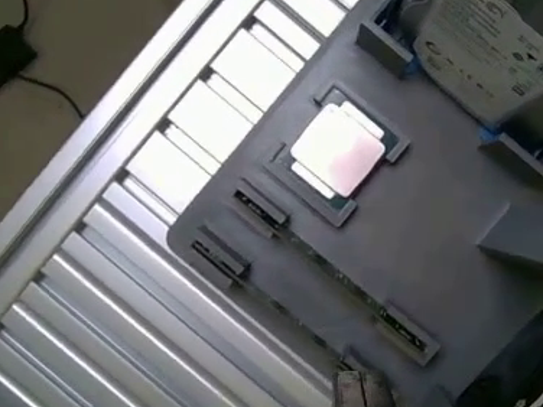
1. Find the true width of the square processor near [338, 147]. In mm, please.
Around 43 millimeters across.
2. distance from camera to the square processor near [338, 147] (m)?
Its depth is about 0.317 meters.
